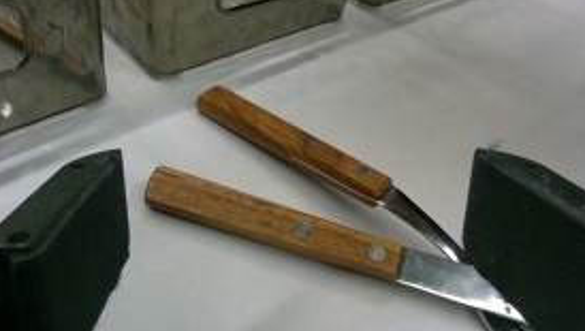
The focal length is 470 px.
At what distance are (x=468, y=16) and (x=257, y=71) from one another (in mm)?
196

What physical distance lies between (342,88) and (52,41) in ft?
0.492

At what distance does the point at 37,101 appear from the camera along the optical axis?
18.8 cm

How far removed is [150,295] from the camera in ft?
0.507

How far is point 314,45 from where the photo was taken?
0.948 ft

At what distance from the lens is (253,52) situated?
0.886ft

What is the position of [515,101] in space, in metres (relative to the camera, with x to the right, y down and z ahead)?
(0.133, -0.039, 0.286)

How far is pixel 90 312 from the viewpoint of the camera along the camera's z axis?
7.7 cm

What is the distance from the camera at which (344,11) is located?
0.329m

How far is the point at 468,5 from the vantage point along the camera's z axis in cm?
37.6

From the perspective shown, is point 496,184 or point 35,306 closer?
point 35,306

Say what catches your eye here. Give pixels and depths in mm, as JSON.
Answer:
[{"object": "fork", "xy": [310, 152], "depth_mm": 195}, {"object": "knife", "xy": [310, 233], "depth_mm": 171}]

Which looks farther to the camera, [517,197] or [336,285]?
[336,285]

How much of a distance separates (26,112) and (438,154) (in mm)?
192

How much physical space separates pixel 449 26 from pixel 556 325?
0.302 metres

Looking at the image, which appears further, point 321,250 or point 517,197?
point 321,250

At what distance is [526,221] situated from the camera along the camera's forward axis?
0.083 metres

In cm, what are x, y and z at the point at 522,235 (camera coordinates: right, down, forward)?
(4.0, 1.2, 8.4)
